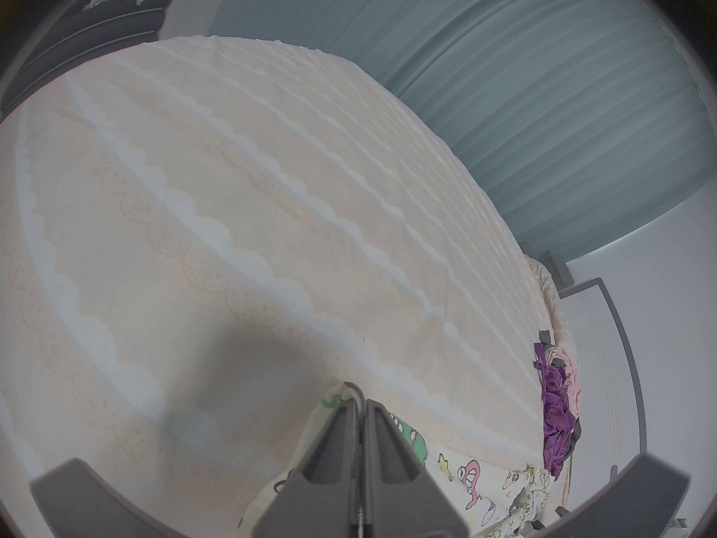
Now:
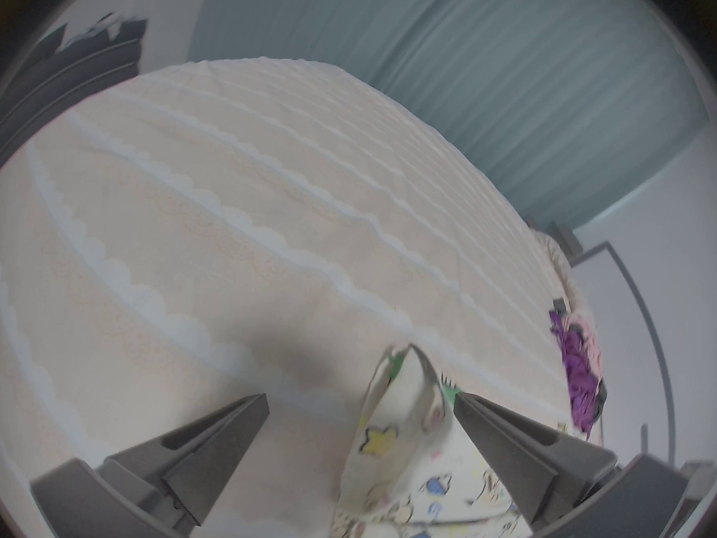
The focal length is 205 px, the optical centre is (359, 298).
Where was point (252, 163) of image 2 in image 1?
[221, 141]
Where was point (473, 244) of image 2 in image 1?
[466, 266]
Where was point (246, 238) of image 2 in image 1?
[184, 231]
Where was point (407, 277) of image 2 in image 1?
[384, 299]
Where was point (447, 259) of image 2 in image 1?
[435, 281]
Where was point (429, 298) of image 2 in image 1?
[407, 327]
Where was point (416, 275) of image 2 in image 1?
[395, 298]
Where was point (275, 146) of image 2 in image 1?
[255, 125]
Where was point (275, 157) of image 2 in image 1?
[252, 137]
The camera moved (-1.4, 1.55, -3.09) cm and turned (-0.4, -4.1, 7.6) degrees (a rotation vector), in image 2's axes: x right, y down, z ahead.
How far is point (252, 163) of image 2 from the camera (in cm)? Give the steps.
Same point in image 1: (221, 141)
Lens distortion: too large to triangulate
Depth by eye ≈ 14.6 cm
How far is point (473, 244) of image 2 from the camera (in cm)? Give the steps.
Same point in image 1: (466, 266)
Lens distortion: too large to triangulate
Depth by eye ≈ 30.3 cm
